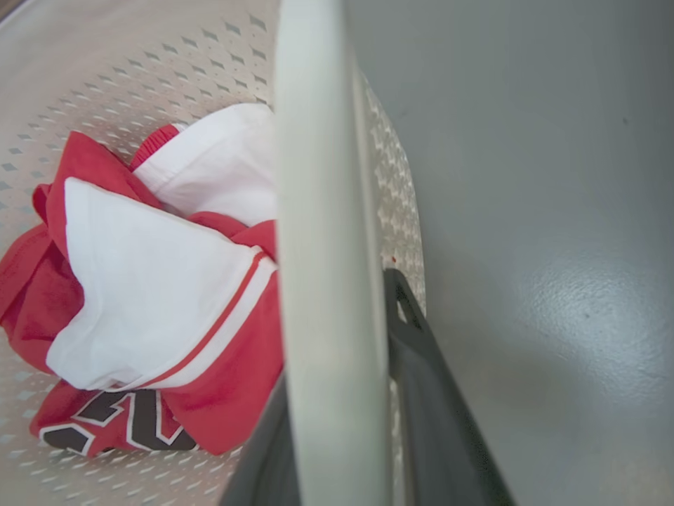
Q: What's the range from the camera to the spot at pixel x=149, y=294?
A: 178 millimeters
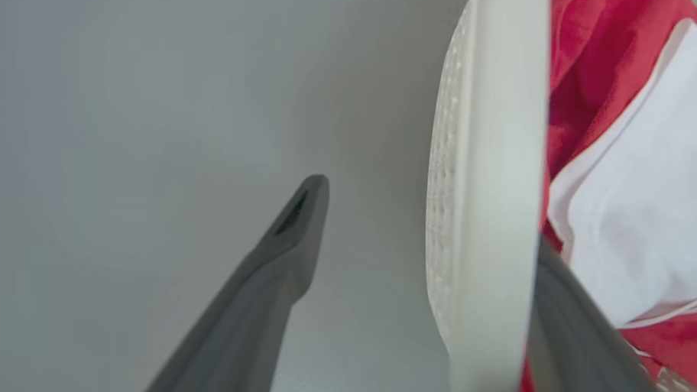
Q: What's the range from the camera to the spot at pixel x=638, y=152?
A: 122 millimeters
